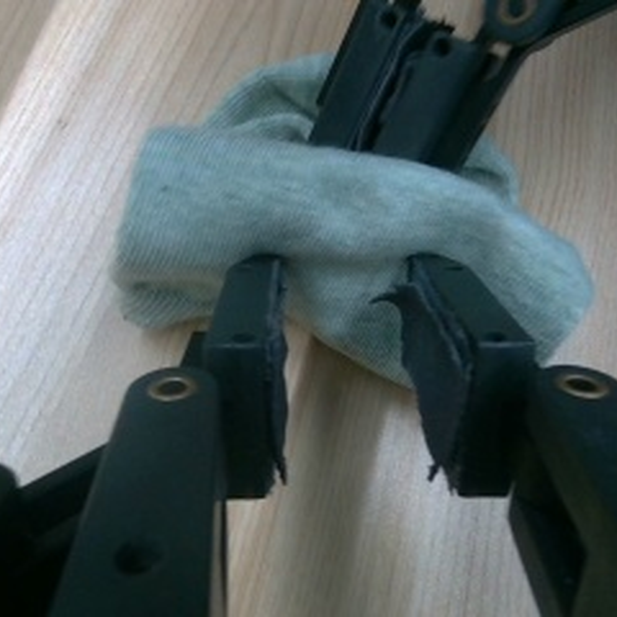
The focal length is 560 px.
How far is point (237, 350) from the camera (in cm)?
7.3
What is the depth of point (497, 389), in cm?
7.3
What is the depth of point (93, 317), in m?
0.13
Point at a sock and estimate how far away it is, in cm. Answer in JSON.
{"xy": [327, 214], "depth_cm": 8.7}
